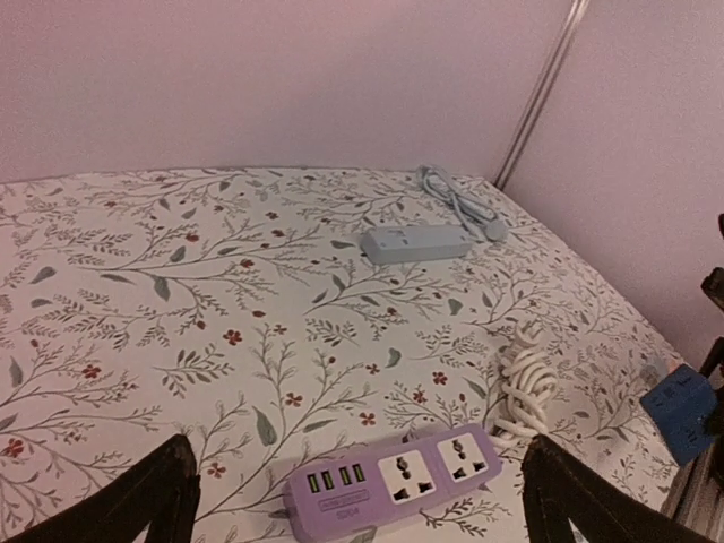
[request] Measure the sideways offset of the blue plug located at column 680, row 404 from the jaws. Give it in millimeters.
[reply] 263 mm to the right, roughly.
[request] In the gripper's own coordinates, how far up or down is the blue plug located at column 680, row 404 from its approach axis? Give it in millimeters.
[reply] Go 111 mm down.
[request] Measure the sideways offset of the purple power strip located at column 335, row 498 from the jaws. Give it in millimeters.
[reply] 15 mm to the left, roughly.
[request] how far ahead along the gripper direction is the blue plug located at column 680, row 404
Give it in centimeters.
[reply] Approx. 10 cm.
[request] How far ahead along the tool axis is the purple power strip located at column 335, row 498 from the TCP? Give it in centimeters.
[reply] Roughly 7 cm ahead of the tips.
